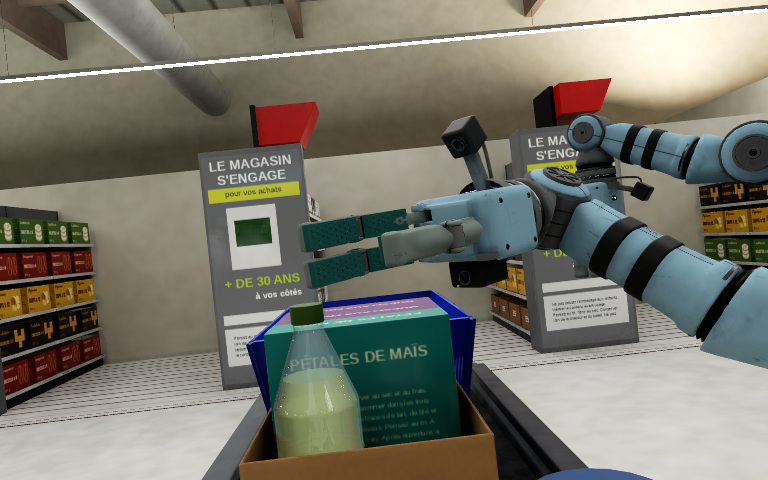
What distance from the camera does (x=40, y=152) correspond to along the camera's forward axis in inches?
594.08

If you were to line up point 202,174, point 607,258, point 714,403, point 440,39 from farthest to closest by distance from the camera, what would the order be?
point 440,39 > point 202,174 > point 714,403 > point 607,258

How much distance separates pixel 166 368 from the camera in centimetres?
653.9

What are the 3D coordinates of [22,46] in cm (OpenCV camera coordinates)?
(-976.8, -522.9, 1508.6)

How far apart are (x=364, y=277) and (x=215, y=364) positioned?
2.16m

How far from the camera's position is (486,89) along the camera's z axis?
15.56 meters

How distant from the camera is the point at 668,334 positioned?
5503 millimetres

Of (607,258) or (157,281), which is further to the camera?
(157,281)

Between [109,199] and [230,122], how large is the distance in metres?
8.46

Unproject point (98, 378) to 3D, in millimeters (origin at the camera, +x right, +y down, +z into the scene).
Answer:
(-3259, 1581, 6373)

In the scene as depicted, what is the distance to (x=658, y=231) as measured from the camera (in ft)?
24.82

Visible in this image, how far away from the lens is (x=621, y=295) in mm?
5282

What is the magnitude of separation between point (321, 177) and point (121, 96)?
1048.0 cm

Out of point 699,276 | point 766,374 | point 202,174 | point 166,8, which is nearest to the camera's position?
point 699,276

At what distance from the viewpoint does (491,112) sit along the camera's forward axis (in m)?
15.56

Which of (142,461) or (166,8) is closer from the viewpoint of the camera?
(142,461)

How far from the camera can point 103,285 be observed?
7.28 m

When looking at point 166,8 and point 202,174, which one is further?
point 166,8

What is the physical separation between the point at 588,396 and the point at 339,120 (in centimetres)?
1263.1

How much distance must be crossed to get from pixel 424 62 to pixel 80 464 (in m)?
13.86

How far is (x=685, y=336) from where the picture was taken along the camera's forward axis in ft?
17.52

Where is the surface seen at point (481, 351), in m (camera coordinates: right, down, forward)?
(0.985, 1.126, 5.639)

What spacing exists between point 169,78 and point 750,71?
1553.3 centimetres
